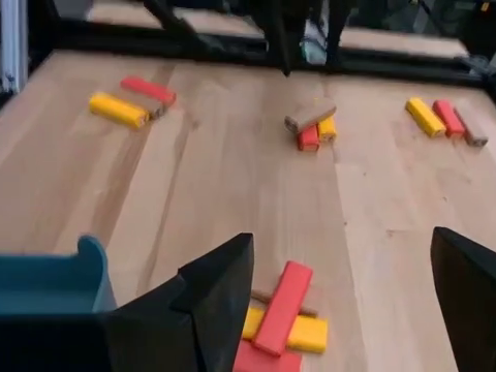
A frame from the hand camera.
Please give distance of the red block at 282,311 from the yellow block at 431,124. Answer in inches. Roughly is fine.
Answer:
14
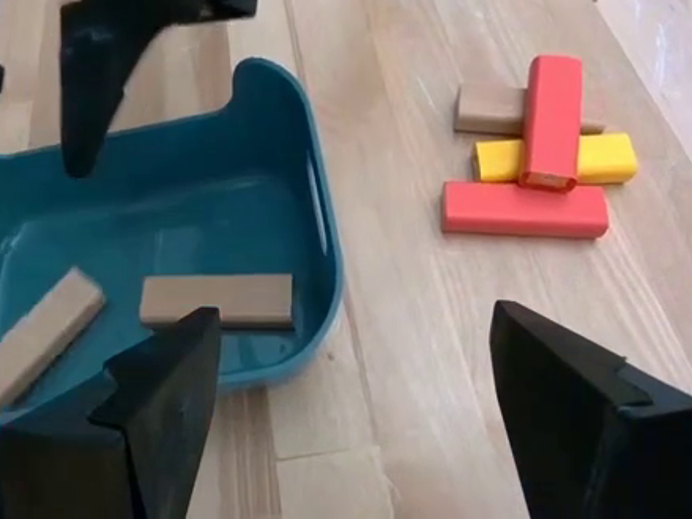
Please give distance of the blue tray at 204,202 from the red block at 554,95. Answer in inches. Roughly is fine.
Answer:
8
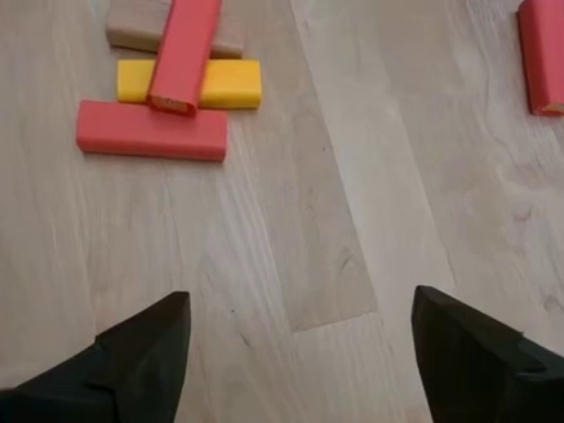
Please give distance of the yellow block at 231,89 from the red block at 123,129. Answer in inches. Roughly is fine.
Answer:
2
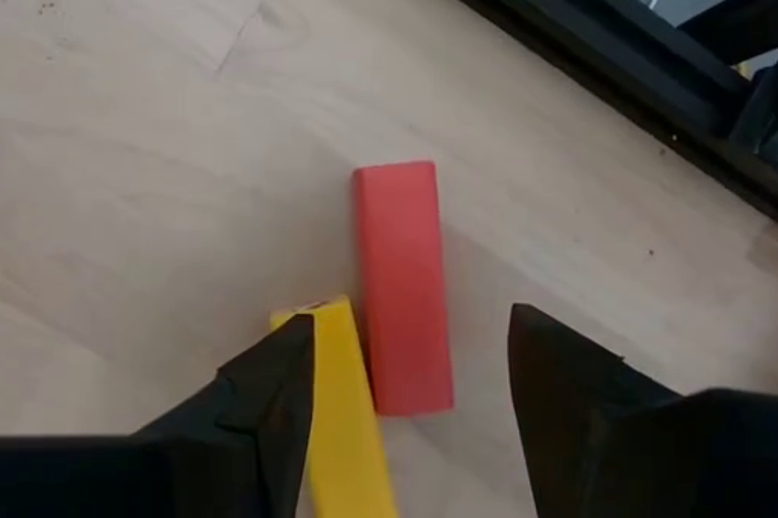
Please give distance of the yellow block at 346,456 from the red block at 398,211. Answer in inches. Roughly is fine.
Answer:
3
